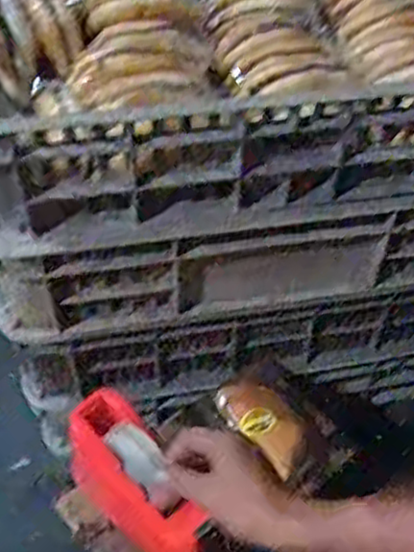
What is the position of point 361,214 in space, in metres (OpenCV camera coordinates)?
(0.168, -0.067, 0.798)

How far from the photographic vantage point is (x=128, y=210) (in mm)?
740

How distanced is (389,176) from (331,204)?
67 mm

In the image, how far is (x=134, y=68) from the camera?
822 mm

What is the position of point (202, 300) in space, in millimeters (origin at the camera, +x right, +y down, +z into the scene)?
(-5, 29, 859)

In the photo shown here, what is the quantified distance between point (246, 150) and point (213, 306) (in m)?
0.22

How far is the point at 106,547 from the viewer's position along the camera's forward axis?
2.529ft

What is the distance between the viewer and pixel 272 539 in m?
0.53

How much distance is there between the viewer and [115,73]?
828 millimetres

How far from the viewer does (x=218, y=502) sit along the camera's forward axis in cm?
54.8

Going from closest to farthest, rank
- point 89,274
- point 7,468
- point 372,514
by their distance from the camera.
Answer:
point 372,514, point 89,274, point 7,468

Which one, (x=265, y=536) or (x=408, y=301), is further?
(x=408, y=301)

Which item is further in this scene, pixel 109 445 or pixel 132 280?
pixel 132 280

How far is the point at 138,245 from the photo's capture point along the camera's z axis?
76.9 cm

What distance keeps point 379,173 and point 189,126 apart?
0.22 metres

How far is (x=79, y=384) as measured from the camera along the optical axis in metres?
0.91

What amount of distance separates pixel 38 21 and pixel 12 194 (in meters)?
0.28

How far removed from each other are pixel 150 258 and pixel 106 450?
8.00 inches

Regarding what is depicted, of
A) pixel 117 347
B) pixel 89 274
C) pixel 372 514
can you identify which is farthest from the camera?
pixel 117 347

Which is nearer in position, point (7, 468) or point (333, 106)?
point (333, 106)

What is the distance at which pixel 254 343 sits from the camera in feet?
3.04

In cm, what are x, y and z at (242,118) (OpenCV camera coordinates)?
(3.3, -14.3, 68.9)

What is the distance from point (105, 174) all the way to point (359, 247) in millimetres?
311
